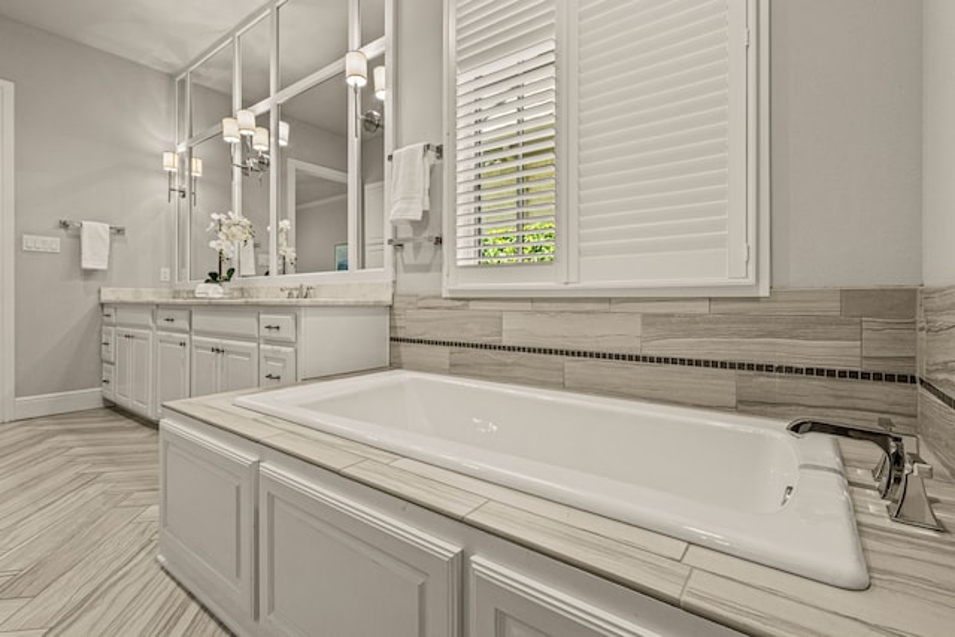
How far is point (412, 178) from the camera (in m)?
2.260
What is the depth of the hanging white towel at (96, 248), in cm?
360.2
